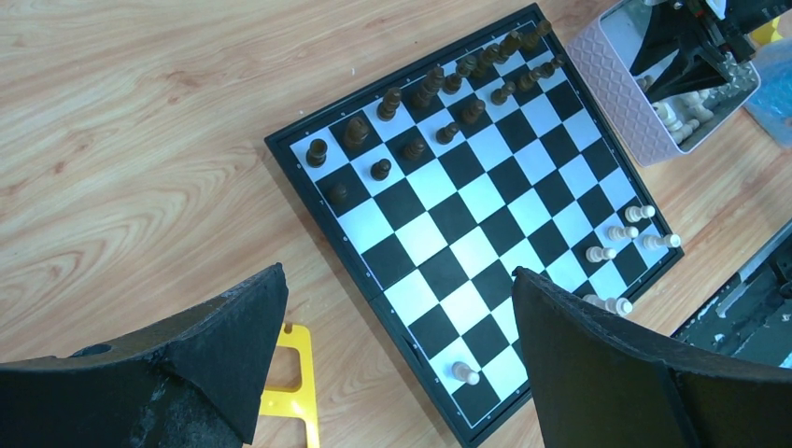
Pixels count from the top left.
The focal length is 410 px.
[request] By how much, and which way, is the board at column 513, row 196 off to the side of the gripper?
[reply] 10.5 centimetres to the right
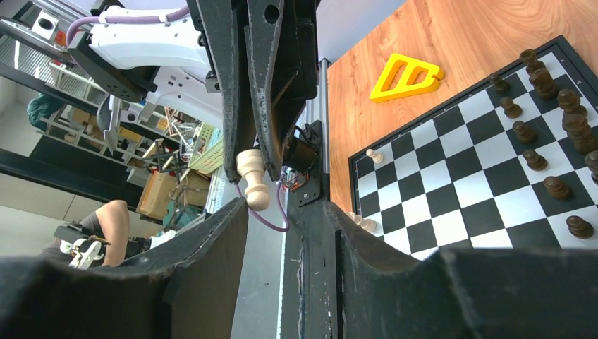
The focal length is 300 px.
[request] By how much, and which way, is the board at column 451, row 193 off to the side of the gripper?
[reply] 19.3 centimetres to the right
